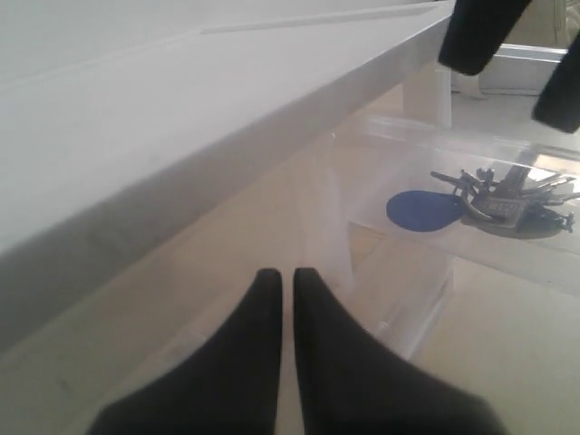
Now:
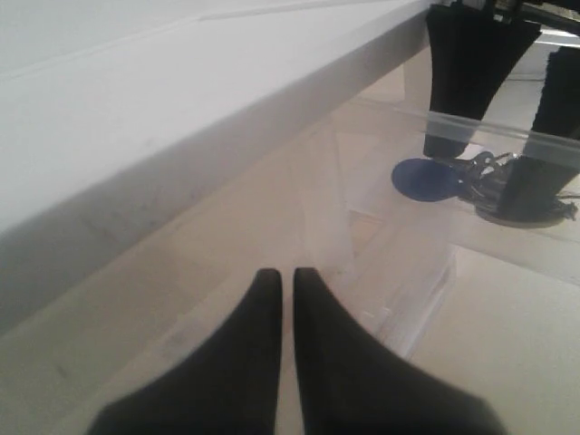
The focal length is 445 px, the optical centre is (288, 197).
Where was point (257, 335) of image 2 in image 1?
on the gripper
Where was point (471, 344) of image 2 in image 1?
[467, 358]
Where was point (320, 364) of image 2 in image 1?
on the gripper
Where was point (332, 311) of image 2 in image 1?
on the gripper
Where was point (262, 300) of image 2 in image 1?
on the gripper
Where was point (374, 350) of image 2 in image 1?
on the gripper
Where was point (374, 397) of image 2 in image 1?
on the gripper
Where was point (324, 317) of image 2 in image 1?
on the gripper
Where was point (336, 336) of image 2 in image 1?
on the gripper
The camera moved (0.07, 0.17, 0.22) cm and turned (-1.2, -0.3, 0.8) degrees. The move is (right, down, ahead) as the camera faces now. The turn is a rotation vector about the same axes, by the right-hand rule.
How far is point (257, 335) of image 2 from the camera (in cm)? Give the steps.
Match in image 1: it moves with the camera, so can't triangulate
Depth ≈ 7.8 cm
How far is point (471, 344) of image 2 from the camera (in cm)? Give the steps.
Match in image 1: (467, 358)
Lens distortion: small
Corrected for the turn = (467, 358) rotated by (1.2, 0.3, -0.8) degrees = (471, 345)
Shift in y = 345 − 344 = 1 px, too small to triangulate
Depth ≈ 32.2 cm
